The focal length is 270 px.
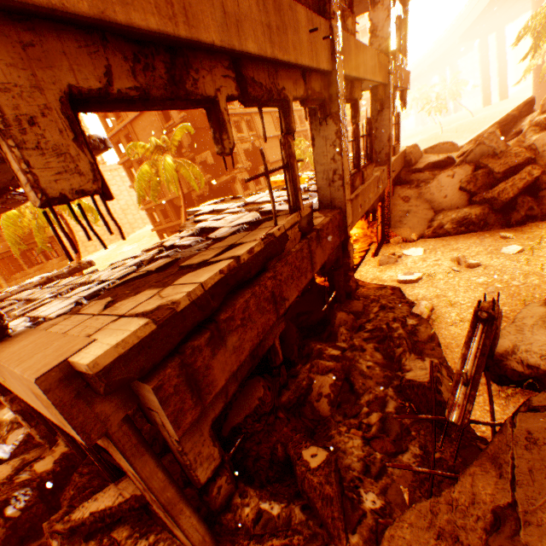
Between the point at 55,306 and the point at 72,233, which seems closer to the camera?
the point at 55,306

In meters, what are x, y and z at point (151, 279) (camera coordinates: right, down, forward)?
(-1.67, 0.09, 3.75)

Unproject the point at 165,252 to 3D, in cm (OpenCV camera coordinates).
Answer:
(-198, -37, 505)

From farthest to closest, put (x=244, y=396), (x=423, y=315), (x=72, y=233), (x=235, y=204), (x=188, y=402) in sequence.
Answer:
1. (x=72, y=233)
2. (x=235, y=204)
3. (x=423, y=315)
4. (x=244, y=396)
5. (x=188, y=402)

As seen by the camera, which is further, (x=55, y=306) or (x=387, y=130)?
(x=387, y=130)

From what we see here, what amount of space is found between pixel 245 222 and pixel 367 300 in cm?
343

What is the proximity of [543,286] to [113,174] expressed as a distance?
86.3 metres

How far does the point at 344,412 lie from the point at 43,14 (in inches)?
195

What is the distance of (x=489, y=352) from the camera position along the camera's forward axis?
11.5 ft

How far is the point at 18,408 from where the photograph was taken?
527 cm

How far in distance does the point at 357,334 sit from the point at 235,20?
5.11m

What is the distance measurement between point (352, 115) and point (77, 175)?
6.45m

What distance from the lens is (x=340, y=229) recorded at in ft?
18.6

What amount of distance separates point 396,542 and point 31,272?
29797 mm

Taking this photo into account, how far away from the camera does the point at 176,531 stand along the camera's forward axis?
9.45 feet

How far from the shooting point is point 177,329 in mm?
2383

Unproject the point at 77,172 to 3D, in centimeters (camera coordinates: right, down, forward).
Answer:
(-120, -61, 167)

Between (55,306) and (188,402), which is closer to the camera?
(188,402)

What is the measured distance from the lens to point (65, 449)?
4973 mm

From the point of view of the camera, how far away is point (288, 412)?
4043 mm

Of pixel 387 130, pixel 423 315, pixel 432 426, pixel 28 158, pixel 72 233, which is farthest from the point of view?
pixel 72 233

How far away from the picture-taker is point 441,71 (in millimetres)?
75625

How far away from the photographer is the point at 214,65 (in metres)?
2.53
